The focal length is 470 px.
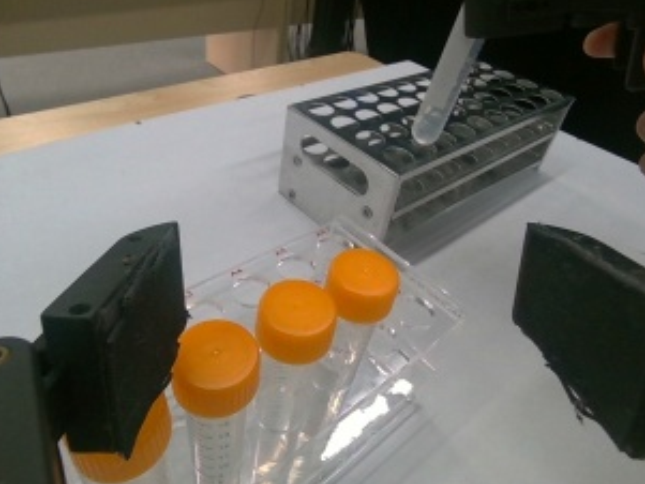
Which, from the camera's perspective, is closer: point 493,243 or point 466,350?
point 466,350

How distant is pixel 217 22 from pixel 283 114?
1.358 meters

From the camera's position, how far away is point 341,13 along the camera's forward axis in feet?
4.932

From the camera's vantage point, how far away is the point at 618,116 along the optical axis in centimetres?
97.2

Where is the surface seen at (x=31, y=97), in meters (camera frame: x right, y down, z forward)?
(-1.188, -0.590, 1.834)

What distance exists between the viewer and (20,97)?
1823mm

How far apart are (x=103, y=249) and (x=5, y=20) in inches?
52.66

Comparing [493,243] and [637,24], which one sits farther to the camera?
[493,243]

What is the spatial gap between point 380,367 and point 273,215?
0.631 feet

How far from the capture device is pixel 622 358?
74 mm

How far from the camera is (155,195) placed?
34.3 cm

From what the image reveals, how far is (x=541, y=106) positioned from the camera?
39.2 cm

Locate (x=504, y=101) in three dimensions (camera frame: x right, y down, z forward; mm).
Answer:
(146, -113, 380)

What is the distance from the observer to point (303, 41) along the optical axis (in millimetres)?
1803

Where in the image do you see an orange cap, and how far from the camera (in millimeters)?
(363, 283), 131 millimeters

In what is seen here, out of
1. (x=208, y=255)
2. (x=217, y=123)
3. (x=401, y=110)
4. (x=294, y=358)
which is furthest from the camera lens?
(x=217, y=123)

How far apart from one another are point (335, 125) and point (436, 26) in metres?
1.154

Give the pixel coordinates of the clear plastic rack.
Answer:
(406,309)

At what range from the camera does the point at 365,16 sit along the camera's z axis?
1.528 m

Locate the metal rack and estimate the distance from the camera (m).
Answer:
[363, 174], 0.307 m
